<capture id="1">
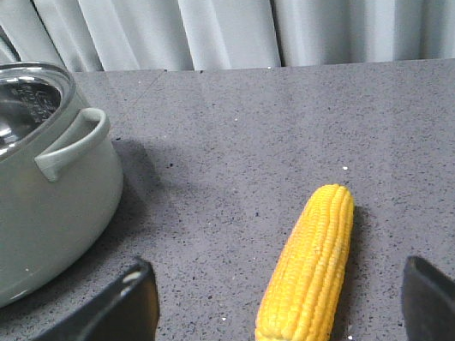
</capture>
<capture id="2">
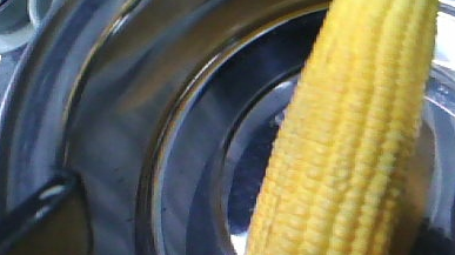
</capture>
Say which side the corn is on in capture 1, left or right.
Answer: Right.
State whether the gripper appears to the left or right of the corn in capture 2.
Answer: Left.
